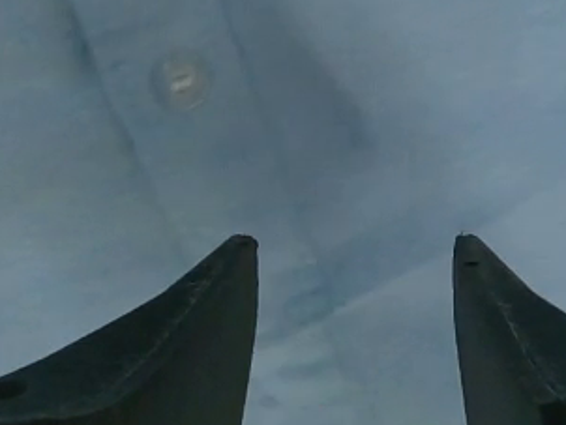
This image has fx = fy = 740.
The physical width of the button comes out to 1.3 centimeters.
